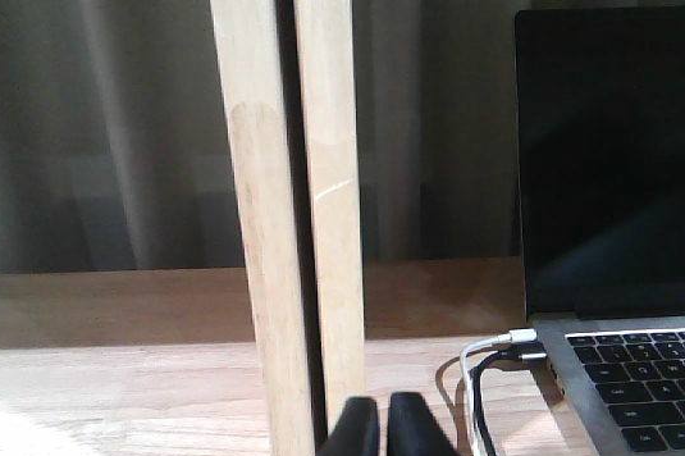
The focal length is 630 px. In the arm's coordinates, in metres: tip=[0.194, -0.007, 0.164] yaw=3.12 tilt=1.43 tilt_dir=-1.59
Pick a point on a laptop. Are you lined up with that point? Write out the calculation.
Laptop: pixel (663, 114)
Spot straight below the gripper: below the picture
Error right in the picture ≈ 0.199 m
Error up in the picture ≈ 0.349 m
Picture right, in the arm's axes = (cos(yaw), sin(yaw)) = (cos(3.12), sin(3.12)) = (-1.000, 0.022)
Picture up, in the arm's axes = (-sin(yaw), cos(yaw)) = (-0.022, -1.000)
Move = error right × picture right + error up × picture up = 0.199 × (-1.000, 0.022) + 0.349 × (-0.022, -1.000) = (-0.207, -0.345) m
New position = tip + move = (0.194, -0.007) + (-0.207, -0.345) = (-0.013, -0.352) m
Distance to move = √((-0.207)² + (-0.345)²) = 0.402 m
Lined up (within 0.02 m)? 0.402 ≥ 0.02, so no
